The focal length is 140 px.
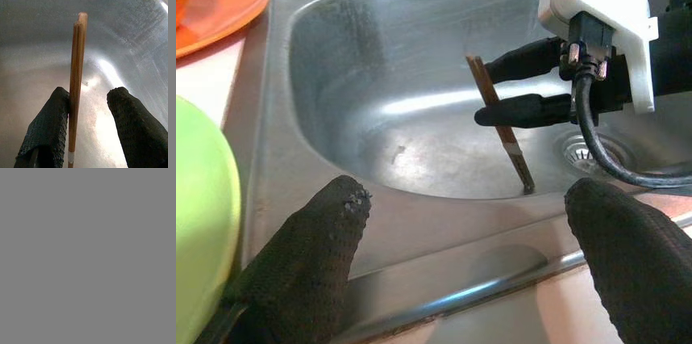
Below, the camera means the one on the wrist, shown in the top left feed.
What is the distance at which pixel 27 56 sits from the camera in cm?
24.0

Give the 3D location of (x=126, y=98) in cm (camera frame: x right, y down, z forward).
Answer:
(2.5, 0.8, 8.3)

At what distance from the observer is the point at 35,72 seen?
0.257 metres

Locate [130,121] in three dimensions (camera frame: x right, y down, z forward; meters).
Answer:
(0.024, 0.020, 0.073)

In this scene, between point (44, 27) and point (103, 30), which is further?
point (103, 30)

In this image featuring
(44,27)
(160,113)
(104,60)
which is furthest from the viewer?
(104,60)

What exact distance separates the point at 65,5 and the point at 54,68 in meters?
0.118

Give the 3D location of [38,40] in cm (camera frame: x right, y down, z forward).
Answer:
(-7.7, -7.3, 23.4)

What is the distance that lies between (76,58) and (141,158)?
0.186ft

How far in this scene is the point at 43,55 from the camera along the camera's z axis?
0.847ft

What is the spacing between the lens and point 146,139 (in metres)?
0.062

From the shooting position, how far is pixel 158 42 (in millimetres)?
254

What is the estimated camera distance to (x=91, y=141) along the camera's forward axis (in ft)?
0.850

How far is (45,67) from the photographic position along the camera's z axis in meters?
0.267

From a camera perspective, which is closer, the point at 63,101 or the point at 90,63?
the point at 63,101

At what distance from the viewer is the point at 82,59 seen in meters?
0.077

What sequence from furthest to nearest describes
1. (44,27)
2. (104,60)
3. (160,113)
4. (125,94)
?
(104,60) → (160,113) → (44,27) → (125,94)

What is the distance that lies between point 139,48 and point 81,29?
9.39 inches

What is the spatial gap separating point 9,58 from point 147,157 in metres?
0.239

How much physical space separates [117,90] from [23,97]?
0.635 ft

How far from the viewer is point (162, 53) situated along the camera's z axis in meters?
0.255

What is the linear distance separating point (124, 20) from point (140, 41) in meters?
0.050
